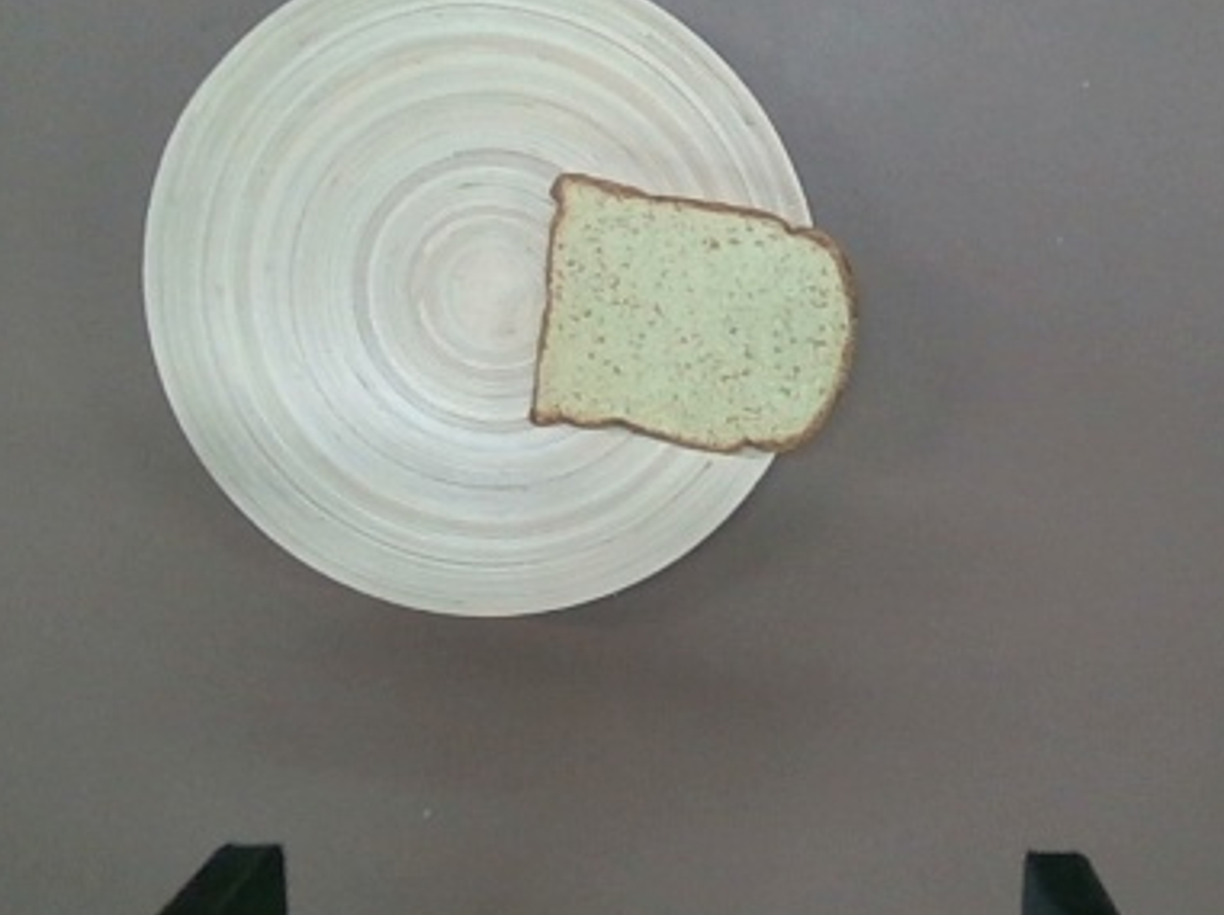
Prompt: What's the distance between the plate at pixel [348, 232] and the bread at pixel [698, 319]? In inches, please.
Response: 6.6

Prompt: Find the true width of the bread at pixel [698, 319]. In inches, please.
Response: 5.5

